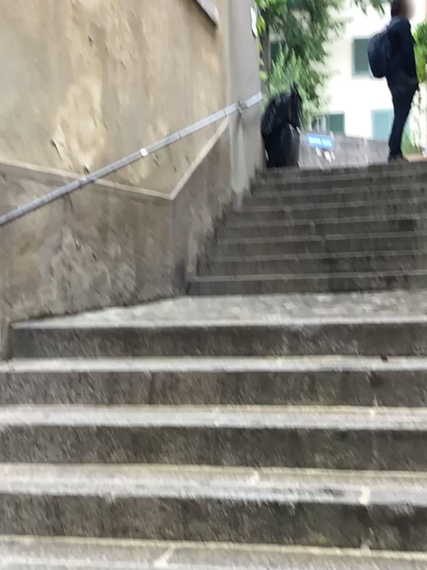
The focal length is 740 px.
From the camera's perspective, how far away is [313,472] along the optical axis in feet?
7.95

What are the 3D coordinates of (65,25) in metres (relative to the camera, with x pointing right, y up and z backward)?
(-0.79, 1.40, -4.09)

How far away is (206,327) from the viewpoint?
332 centimetres

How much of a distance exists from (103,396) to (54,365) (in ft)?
0.93

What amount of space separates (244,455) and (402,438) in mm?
553

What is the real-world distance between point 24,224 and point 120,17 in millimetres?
1916

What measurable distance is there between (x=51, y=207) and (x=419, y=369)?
201 centimetres

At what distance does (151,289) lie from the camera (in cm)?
473

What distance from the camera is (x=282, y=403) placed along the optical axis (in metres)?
2.78

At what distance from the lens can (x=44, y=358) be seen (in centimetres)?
325

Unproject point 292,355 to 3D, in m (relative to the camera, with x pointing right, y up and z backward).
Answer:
(0.33, -0.29, -3.03)

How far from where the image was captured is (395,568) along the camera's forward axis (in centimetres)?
205

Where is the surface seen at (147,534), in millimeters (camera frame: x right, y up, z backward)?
(-213, -805, -2347)

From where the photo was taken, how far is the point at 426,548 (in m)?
2.11

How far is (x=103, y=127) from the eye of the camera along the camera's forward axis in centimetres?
449

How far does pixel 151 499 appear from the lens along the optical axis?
2.37 meters
